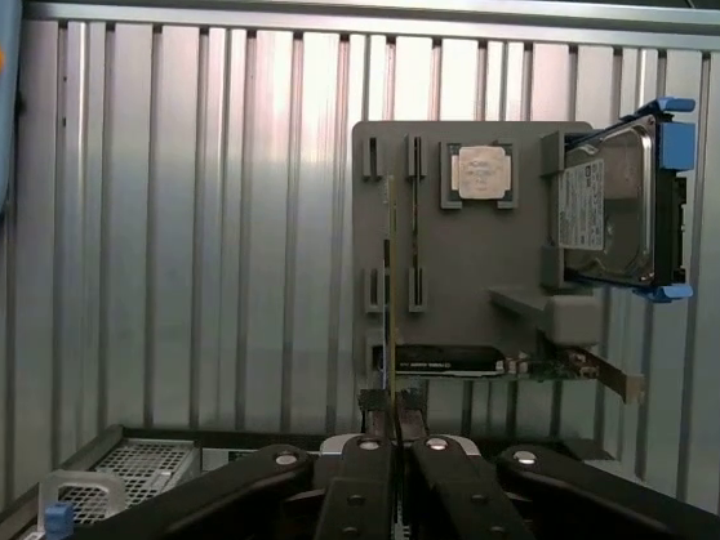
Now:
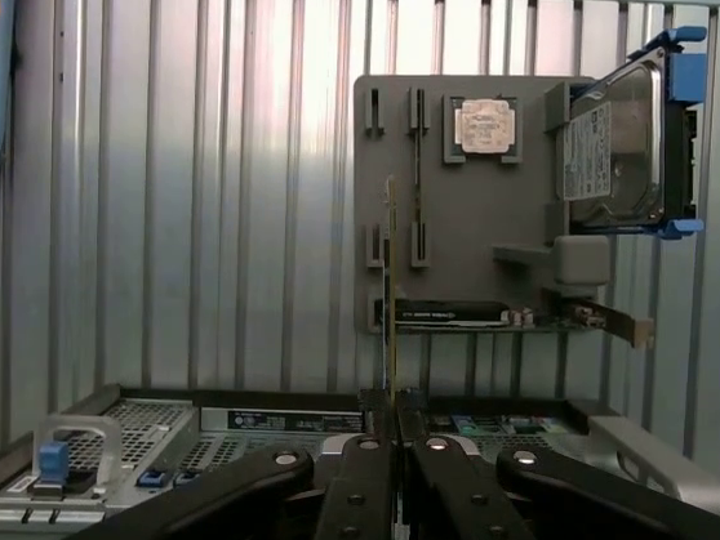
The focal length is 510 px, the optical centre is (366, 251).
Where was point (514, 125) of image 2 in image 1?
[510, 172]
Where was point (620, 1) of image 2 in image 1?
[614, 47]
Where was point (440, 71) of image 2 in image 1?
[437, 115]
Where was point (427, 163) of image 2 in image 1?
[425, 208]
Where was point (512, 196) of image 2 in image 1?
[508, 240]
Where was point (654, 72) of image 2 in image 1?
[645, 139]
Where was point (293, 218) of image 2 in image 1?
[292, 261]
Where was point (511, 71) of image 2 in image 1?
[507, 113]
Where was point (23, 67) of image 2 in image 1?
[27, 113]
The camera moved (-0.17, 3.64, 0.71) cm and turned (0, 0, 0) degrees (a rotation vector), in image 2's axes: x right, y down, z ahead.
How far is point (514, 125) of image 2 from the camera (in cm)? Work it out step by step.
Match in image 1: (510, 172)
Lens distortion: small
Corrected for the turn = (510, 172) rotated by (0, 0, 0) degrees = (510, 172)
Disparity in y = 172 - 125 = 47 px
Pixels from centre = 172 - 251 = -79 px
Depth = (focal length * move down - pixels from centre * move ahead) / disparity = (510 * 3.64 - (-79) * 0.71) / 47 = (1856.4 - (-56.09)) / 47 = 1912.49 / 47 = 40.7 cm
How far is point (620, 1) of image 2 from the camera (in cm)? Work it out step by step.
Match in image 1: (614, 47)
Lens distortion: small
Corrected for the turn = (614, 47) rotated by (0, 0, 0) degrees = (614, 47)
Disparity in y = 47 - 1 = 46 px
Pixels from centre = 47 - 251 = -204 px
Depth = (focal length * move down - pixels from centre * move ahead) / disparity = (510 * 3.64 - (-204) * 0.71) / 46 = (1856.4 - (-144.84)) / 46 = 2001.24 / 46 = 43.5 cm
